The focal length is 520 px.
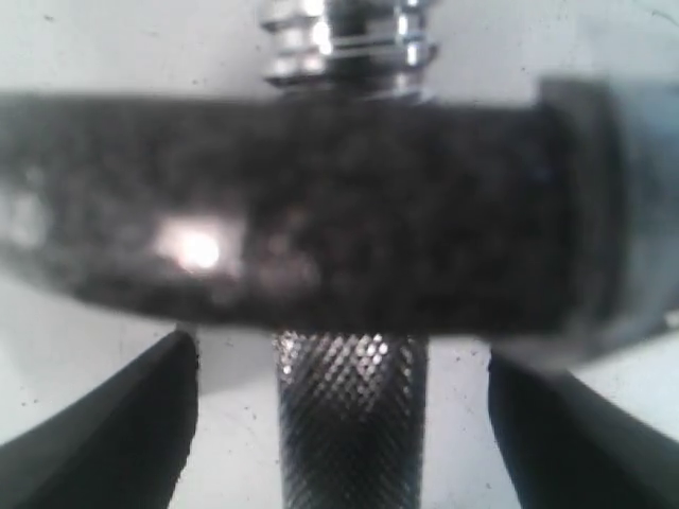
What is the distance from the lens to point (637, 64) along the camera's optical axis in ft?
0.51

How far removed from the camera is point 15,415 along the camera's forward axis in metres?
0.12

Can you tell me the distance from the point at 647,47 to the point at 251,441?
0.528 ft

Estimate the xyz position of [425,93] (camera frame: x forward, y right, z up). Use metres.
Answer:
(0.139, 0.023, 0.036)

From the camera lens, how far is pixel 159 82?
0.11 m

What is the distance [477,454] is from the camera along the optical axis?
190mm

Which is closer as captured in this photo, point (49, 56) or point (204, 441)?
point (49, 56)

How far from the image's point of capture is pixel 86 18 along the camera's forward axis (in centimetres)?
10.2

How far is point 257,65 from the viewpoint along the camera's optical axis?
116mm

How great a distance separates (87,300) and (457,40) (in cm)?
11.1

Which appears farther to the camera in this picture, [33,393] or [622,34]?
[622,34]

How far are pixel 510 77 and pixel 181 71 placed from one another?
9.0 cm

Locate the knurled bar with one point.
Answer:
(350, 425)

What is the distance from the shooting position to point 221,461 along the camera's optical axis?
0.469 feet

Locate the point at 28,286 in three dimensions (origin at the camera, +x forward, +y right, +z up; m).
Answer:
(0.110, -0.065, -0.012)

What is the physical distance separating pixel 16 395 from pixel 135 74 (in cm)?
7.4

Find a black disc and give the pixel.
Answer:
(319, 212)

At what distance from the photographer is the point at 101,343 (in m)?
0.12

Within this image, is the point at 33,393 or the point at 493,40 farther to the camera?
the point at 493,40
